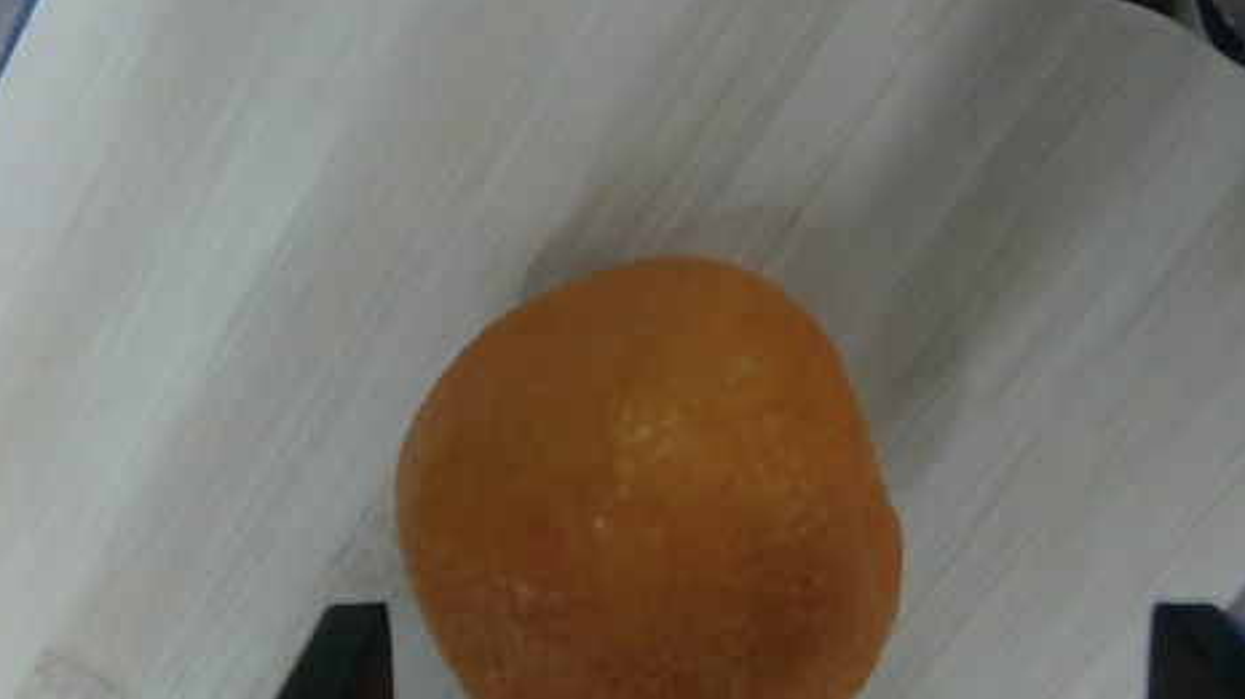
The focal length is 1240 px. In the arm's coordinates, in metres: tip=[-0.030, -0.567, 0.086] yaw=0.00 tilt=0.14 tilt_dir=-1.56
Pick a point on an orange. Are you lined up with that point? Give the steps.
Orange: at (651, 528)
Spot straight below the gripper: (759, 635)
Error right in the picture ~ -0.014 m
Error up in the picture ~ 0.016 m
Picture right, in the arm's axes = (cos(yaw), sin(yaw)) = (cos(0.00), sin(0.00)) = (1.000, 0.000)
Picture up, in the arm's axes = (-sin(yaw), cos(yaw)) = (0.000, 1.000)
Move = error right * picture right + error up * picture up = -0.014 * (1.000, 0.000) + 0.016 * (0.000, 1.000) = (-0.014, 0.016) m
New position = tip + move = (-0.030, -0.567) + (-0.014, 0.016) = (-0.044, -0.551) m
Length of the move = sqrt((-0.014)**2 + 0.016**2) = 0.021 m
Lined up (within 0.02 m)? 0.021 >= 0.02, so no
